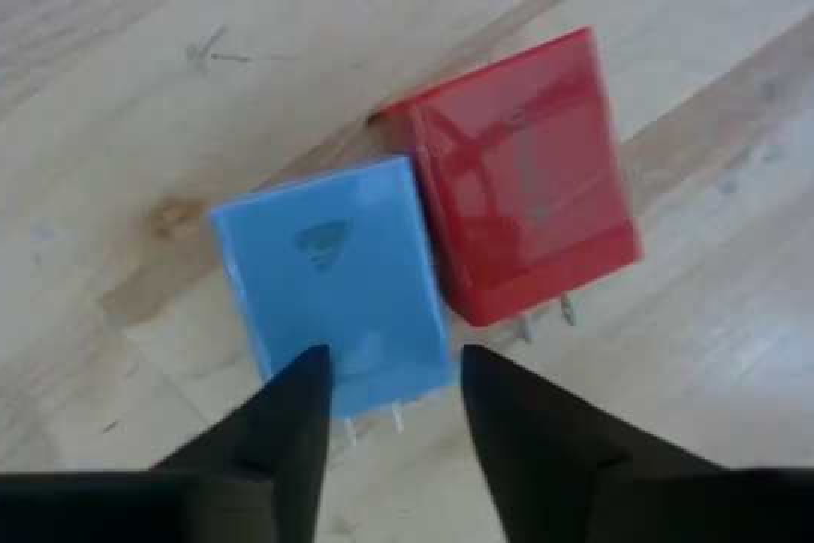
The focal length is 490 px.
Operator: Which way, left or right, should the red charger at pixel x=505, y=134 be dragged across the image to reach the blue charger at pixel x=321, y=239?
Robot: Left
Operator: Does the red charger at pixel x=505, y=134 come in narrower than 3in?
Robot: Yes
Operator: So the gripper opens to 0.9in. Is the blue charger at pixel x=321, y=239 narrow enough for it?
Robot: No
